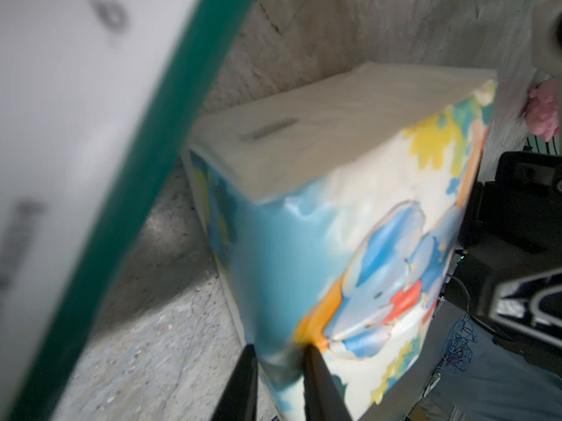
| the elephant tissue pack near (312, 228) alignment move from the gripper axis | 0.3 inches to the right / 2.2 inches up |
